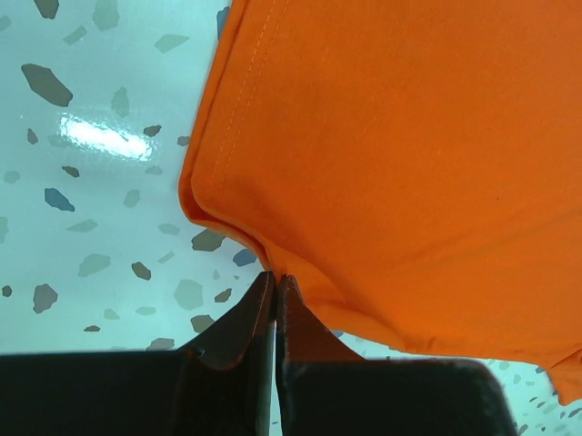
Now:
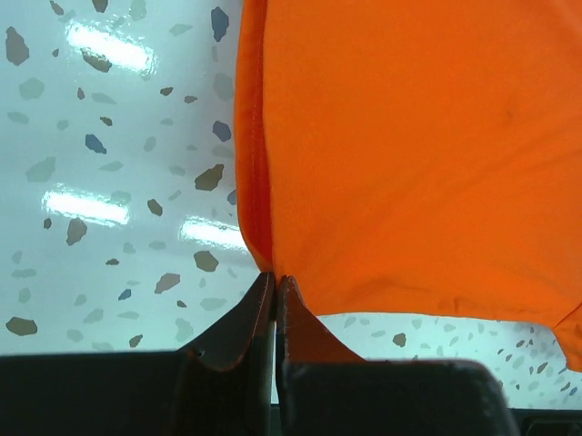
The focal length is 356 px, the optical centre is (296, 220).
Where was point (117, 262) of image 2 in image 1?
[98, 329]
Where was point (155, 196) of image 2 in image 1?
[141, 259]
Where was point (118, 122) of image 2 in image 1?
[87, 172]
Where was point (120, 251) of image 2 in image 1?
[100, 317]
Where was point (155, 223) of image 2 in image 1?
[143, 288]
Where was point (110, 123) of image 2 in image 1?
[77, 174]
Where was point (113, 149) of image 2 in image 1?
[83, 205]
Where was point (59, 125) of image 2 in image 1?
[7, 178]
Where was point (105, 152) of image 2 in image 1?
[72, 209]
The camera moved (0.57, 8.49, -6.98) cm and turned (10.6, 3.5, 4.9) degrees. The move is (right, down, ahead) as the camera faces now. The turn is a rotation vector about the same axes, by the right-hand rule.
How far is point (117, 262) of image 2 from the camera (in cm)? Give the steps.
In image 1: (98, 329)
Lens distortion: small
With the camera's turn undone = (98, 329) rotated by (-10.6, -3.5, -4.9) degrees = (64, 433)
Parallax in y = 433 − 262 = 171 px
Pixels from centre = 433 − 220 = 213 px
Depth = (focal length × move down − pixels from centre × move ahead) ÷ parallax = (356 × 8.49 − 213 × (-6.98)) ÷ 171 = (3022.44 − (-1486.74)) ÷ 171 = 4509.18 ÷ 171 = 26.4 cm
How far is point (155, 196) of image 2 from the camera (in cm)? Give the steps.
In image 1: (141, 259)
Lens distortion: small
With the camera's turn undone = (141, 259) rotated by (-10.6, -3.5, -4.9) degrees = (114, 345)
Parallax in y = 345 − 196 = 149 px
Pixels from centre = 345 − 220 = 125 px
Depth = (focal length × move down − pixels from centre × move ahead) ÷ parallax = (356 × 8.49 − 125 × (-6.98)) ÷ 149 = (3022.44 − (-872.5)) ÷ 149 = 3894.94 ÷ 149 = 26.1 cm
